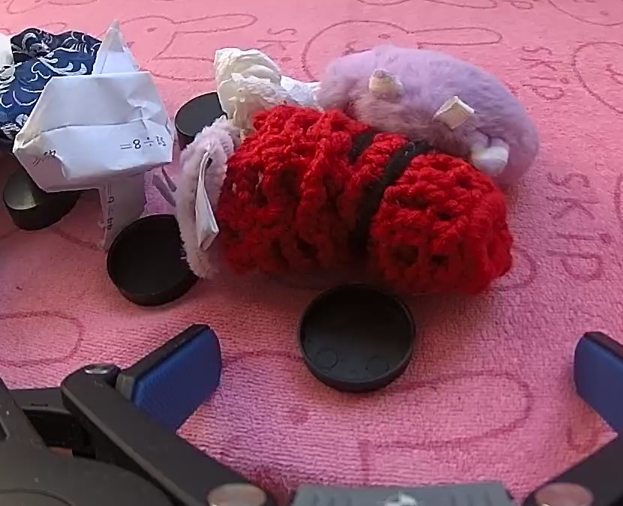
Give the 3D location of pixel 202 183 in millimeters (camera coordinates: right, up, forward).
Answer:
(-31, 19, 157)

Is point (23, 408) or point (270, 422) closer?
point (23, 408)

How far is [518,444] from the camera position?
0.134 m

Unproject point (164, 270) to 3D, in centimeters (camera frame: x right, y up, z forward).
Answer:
(-4.8, -0.6, 17.8)

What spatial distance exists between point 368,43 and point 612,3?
182mm

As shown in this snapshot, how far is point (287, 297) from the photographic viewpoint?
17.2cm

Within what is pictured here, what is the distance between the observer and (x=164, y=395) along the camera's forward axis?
4.33 inches

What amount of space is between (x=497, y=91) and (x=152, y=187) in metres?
0.132

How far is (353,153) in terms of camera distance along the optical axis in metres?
0.154

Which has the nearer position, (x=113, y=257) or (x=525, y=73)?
(x=113, y=257)

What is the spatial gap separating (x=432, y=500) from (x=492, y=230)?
0.099 metres

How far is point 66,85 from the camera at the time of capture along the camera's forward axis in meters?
0.156

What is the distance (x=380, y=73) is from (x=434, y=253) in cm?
5.8

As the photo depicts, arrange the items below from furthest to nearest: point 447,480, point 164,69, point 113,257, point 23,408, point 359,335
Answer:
1. point 164,69
2. point 113,257
3. point 359,335
4. point 447,480
5. point 23,408

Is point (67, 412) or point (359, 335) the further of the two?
point (359, 335)

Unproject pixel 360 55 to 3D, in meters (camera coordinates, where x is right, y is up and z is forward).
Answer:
(0.016, 0.067, 0.181)

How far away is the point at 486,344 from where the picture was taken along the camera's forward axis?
0.511 ft

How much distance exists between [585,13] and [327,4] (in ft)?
0.534

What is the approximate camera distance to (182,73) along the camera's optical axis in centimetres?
26.8

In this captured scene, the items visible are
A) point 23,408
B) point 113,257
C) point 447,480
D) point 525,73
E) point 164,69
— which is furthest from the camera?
point 164,69

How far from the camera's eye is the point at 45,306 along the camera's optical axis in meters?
0.180

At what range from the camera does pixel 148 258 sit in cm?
18.2

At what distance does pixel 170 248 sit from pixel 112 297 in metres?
0.026
